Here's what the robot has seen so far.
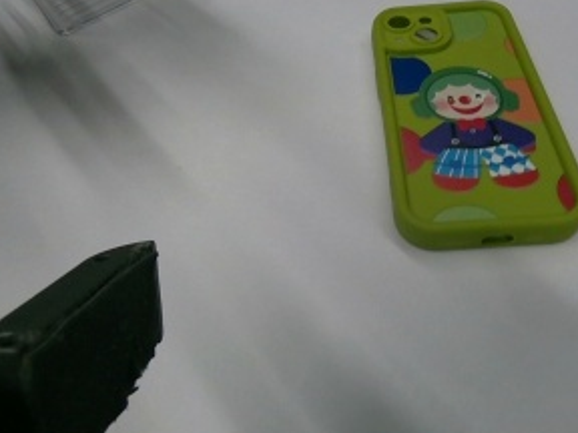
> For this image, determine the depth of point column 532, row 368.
roughly 5.3 inches
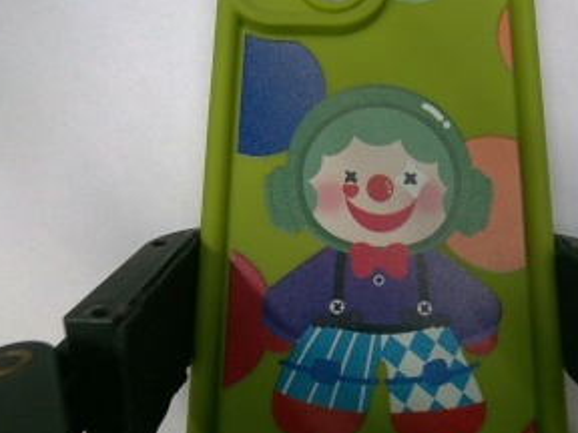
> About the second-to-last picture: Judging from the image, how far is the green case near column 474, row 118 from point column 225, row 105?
roughly 5.0 inches
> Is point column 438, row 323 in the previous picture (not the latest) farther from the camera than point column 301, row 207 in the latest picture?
yes
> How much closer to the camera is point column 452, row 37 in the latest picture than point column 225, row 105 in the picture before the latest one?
5.9 inches
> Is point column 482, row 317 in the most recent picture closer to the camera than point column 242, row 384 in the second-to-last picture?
yes
